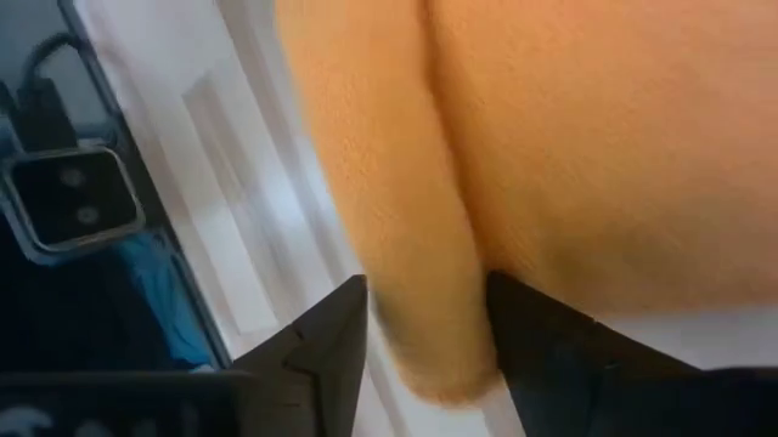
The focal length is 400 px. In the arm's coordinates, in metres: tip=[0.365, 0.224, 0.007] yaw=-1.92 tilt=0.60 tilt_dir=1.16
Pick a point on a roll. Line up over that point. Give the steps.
Roll: at (419, 279)
Going straight down, the gripper lands at: (429, 287)
Offset right in the image ≈ 0.002 m
Offset up in the image ≈ 0.007 m
Image right, in the arm's axes = (cos(yaw), sin(yaw)) = (cos(-1.92), sin(-1.92)) = (-0.342, -0.940)
Image up, in the arm's axes = (-sin(yaw), cos(yaw)) = (0.940, -0.342)
Move = offset right * image right + offset up * image up = 0.002 * (-0.342, -0.940) + 0.007 * (0.940, -0.342) = (0.006, -0.004) m
New position = tip + move = (0.365, 0.224) + (0.006, -0.004) = (0.371, 0.220) m
Length of the move = sqrt(0.006^2 + (-0.004)^2) = 0.007 m
Lined up to begin with (within 0.02 m)? 0.007 < 0.02, so yes
